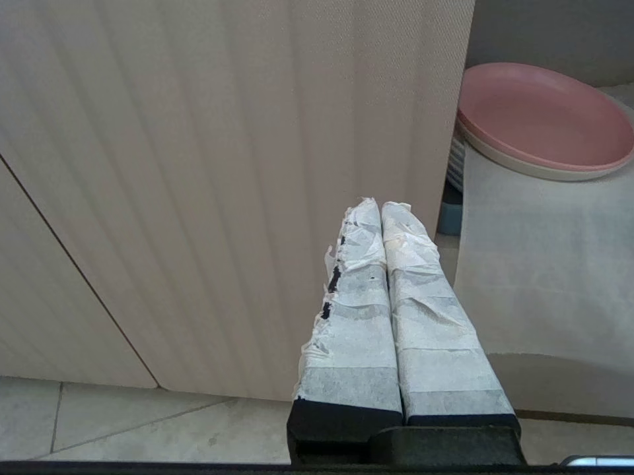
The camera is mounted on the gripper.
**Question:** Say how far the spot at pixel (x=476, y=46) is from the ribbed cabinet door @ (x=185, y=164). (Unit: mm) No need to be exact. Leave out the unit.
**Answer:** 458

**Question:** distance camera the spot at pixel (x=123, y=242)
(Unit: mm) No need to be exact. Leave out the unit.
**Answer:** 482

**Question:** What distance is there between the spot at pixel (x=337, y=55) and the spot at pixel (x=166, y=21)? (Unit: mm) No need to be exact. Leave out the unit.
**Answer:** 120

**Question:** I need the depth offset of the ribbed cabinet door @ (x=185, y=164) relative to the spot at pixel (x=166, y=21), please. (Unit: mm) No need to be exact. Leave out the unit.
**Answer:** 88

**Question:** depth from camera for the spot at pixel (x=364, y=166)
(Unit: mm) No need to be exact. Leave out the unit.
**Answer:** 362

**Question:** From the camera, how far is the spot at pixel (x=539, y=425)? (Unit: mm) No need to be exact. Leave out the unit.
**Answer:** 711

